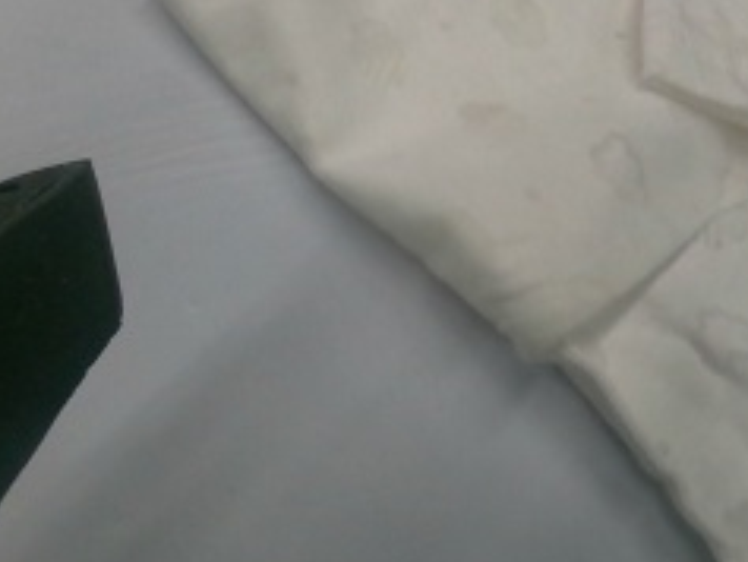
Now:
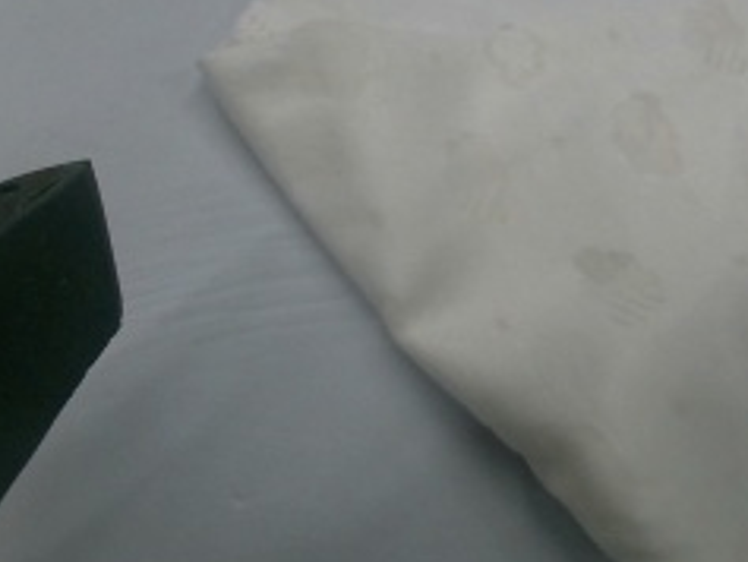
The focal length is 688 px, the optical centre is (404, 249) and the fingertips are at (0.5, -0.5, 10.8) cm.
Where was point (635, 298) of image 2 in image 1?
[506, 131]
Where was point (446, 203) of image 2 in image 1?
[352, 69]
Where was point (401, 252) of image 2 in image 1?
[314, 104]
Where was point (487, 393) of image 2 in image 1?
[385, 200]
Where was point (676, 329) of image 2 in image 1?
[534, 146]
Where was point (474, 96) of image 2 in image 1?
out of view
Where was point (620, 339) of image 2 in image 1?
[492, 158]
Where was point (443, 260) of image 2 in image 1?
[350, 111]
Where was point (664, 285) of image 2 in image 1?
[528, 121]
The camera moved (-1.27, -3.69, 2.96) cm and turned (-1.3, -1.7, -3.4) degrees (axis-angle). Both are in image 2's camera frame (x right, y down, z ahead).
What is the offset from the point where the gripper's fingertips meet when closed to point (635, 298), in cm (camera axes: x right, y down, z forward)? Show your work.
In image 1: (506, 131)
Lens distortion: small
Without the rotation = (506, 131) rotated by (1.3, 1.7, 3.4) degrees = (535, 121)
Disparity in y = 121 - 298 = -177 px
Pixels from centre = 121 - 249 = -128 px
Depth = (focal length * move down - pixels from centre * move ahead) / disparity = (688 * (-3.69) - (-128) * 2.96) / (-177) = (-2538.72 - (-378.88)) / (-177) = -2159.84 / (-177) = 12.2 cm
Right of the camera = (x - centre x) * depth / focal length = (635 - 404) * 12.2 / 688 = 4.1 cm
Down from the camera = (y - centre y) * depth / focal length = (298 - 249) * 12.2 / 688 = 0.9 cm
Offset = (right, down, depth) - fingertips = (4.1, 0.9, 12.2) - (0.5, -0.5, 10.8) = (3.6, 1.4, 1.4) cm
Between the fingers? maybe
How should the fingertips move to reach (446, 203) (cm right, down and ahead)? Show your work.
In image 1: (352, 69)
Lens distortion: small
Without the rotation = (352, 69) rotated by (1.3, 1.7, 3.4) degrees = (383, 50)
Disparity in y = 50 - 203 = -153 px
Pixels from centre = 50 - 249 = -199 px
Depth = (focal length * move down - pixels from centre * move ahead) / disparity = (688 * (-3.69) - (-199) * 2.96) / (-153) = (-2538.72 - (-589.04)) / (-153) = -1949.68 / (-153) = 12.7 cm
Right of the camera = (x - centre x) * depth / focal length = (446 - 404) * 12.7 / 688 = 0.8 cm
Down from the camera = (y - centre y) * depth / focal length = (203 - 249) * 12.7 / 688 = -0.8 cm
Offset = (right, down, depth) - fingertips = (0.8, -0.8, 12.7) - (0.5, -0.5, 10.8) = (0.3, -0.3, 1.9) cm
Between the fingers? no
